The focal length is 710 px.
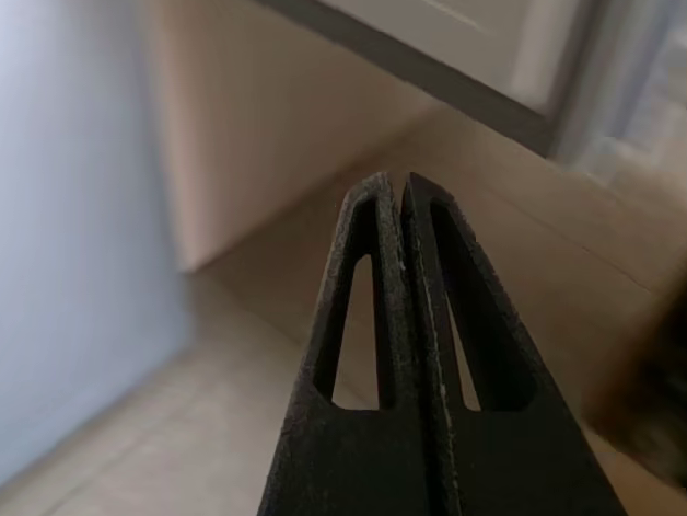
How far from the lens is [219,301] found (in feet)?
4.31

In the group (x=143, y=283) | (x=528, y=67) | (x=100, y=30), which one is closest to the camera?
(x=528, y=67)

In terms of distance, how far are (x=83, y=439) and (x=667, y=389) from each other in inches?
37.81

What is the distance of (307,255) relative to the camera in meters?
1.39

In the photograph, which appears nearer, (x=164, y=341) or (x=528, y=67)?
(x=528, y=67)

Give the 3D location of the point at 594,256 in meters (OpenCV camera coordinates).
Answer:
(0.515, -0.004, 1.454)

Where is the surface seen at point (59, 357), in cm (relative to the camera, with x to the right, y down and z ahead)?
(-40.0, 13.9, 100.1)

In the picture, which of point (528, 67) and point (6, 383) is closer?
point (528, 67)

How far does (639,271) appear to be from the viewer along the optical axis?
143.6cm

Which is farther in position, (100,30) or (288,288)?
(288,288)

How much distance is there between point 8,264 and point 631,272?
114.5cm

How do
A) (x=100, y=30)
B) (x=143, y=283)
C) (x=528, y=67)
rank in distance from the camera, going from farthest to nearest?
(x=143, y=283)
(x=100, y=30)
(x=528, y=67)

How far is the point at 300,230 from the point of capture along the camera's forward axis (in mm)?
1433

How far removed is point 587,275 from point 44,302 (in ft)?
3.32

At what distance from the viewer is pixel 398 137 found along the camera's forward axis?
1.58 meters

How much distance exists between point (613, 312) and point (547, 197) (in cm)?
31.7

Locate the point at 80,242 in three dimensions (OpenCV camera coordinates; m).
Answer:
(-0.341, -0.021, 0.912)

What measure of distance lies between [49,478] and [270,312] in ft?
1.47

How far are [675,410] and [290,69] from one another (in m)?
0.85

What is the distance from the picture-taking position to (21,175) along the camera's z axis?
30.99 inches

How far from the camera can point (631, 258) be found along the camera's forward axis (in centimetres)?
145.8

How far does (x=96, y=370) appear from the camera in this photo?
108.4 centimetres

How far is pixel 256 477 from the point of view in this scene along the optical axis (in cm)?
109.2
